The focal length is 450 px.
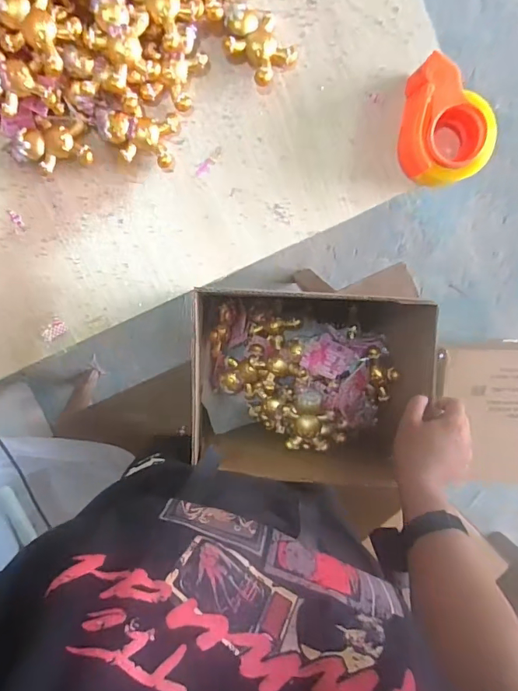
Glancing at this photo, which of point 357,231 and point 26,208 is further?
point 357,231

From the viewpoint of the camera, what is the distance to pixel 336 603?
29.2 centimetres

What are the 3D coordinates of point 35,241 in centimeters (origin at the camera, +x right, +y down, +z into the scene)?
(-33.4, -15.4, 65.6)

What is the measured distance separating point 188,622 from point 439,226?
142.8 centimetres

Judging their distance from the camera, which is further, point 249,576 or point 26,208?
point 26,208

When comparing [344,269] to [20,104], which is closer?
[20,104]

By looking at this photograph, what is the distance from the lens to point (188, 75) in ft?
2.115

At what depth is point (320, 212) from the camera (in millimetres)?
695

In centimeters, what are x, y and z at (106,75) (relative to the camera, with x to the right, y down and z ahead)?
(-20.0, -35.0, 59.7)

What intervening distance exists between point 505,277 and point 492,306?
0.304 ft

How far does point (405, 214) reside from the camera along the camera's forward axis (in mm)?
1453

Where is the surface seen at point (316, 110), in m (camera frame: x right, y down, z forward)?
(0.079, -0.337, 0.689)

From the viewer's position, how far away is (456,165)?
2.228ft

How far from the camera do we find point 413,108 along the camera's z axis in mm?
663

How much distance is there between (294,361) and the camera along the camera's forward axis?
0.754 meters

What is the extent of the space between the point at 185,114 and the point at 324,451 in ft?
1.804

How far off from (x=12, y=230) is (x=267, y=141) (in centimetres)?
39.7

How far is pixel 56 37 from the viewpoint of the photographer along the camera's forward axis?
0.573 meters

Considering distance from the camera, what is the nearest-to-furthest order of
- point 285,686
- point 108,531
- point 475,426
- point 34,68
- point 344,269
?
point 285,686
point 108,531
point 34,68
point 475,426
point 344,269

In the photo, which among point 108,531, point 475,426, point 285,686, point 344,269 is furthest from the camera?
point 344,269

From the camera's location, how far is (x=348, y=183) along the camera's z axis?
2.273 feet

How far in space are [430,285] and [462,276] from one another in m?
0.091

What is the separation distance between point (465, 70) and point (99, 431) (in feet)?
4.649
